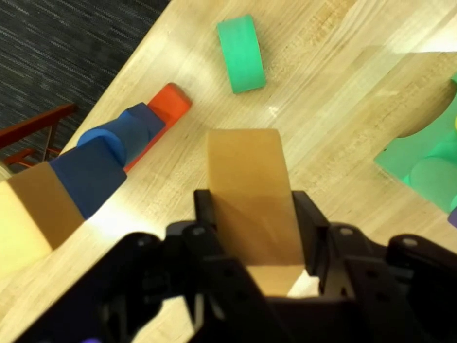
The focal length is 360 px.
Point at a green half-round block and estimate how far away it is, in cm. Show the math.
Location: (236, 29)
Edge pixels: (233, 18), (250, 89)
Size in pixels = sqrt((250 - 233)^2 + (89 - 18)^2) = 73 px
Actual size ≈ 7.5 cm
Depth = focal length * actual size / size in pixels = 360 * 7.5 / 73 = 37.0 cm
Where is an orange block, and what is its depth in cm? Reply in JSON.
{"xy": [170, 102], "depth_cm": 39.4}
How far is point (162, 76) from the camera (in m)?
0.42
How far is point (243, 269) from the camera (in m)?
0.10
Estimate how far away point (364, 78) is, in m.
0.41
